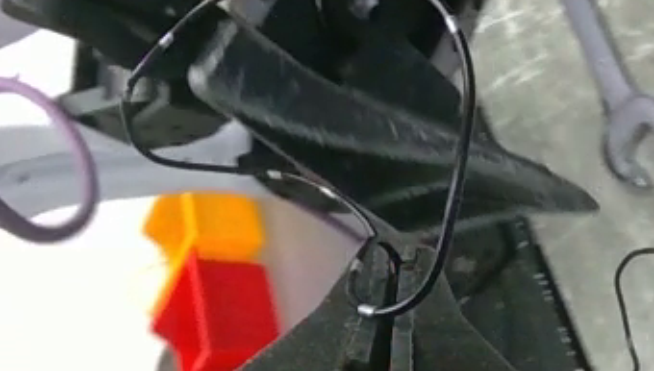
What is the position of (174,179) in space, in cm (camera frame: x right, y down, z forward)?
(-9.3, -0.4, 53.6)

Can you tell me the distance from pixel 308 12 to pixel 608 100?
239 millimetres

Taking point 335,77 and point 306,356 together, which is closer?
point 306,356

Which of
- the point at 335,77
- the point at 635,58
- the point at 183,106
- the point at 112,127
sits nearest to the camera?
the point at 335,77

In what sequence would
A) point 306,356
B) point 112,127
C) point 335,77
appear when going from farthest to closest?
point 112,127 > point 335,77 > point 306,356

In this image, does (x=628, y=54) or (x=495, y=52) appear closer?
(x=628, y=54)

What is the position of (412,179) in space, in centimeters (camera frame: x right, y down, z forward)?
(2.7, -0.2, 26.2)

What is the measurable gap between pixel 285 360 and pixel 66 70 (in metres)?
0.36

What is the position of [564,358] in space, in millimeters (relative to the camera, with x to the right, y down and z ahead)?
(137, 99, 470)

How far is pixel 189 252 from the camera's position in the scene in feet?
2.71

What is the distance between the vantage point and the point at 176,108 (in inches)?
14.65

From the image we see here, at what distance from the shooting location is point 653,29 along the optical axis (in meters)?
0.44

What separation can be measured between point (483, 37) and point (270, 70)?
359mm

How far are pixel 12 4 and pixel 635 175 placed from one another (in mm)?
311

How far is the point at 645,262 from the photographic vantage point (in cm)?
42.8

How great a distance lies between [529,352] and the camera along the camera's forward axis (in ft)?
1.62

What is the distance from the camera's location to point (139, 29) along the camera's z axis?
0.33m

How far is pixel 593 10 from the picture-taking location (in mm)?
476

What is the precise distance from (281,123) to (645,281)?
25.9 cm

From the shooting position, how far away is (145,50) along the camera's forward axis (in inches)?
13.34

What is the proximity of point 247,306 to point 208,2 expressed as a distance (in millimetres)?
559

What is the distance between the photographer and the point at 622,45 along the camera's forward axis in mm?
458
